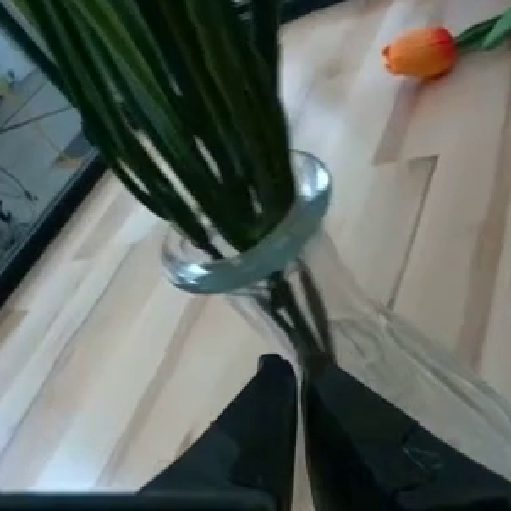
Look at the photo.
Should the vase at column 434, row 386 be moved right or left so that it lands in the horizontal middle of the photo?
left
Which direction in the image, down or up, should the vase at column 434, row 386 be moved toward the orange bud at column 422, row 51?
up
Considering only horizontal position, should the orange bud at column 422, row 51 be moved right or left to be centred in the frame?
left
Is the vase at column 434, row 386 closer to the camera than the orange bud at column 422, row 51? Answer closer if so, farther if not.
closer
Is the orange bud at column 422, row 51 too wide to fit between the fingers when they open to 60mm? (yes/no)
no
